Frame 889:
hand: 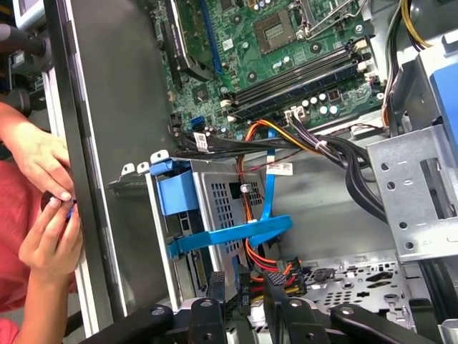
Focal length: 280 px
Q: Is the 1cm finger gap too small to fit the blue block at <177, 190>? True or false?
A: true
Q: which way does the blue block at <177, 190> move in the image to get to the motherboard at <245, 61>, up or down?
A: up
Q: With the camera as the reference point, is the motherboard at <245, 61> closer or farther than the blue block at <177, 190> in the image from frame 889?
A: farther
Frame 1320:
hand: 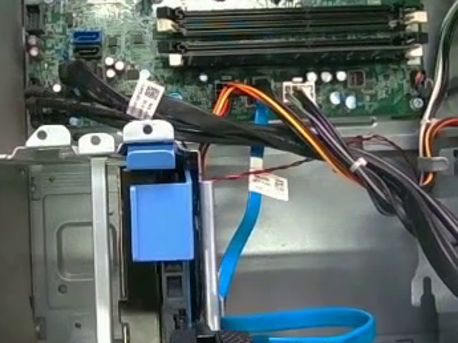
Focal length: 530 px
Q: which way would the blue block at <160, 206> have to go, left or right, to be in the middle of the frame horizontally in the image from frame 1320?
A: right
